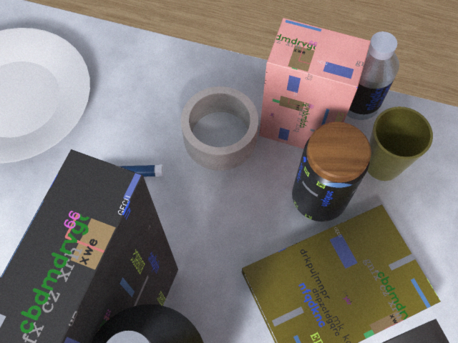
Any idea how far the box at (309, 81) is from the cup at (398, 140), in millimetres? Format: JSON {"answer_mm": 180}
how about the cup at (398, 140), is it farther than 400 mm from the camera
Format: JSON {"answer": true}
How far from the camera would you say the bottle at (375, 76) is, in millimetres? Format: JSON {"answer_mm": 644}
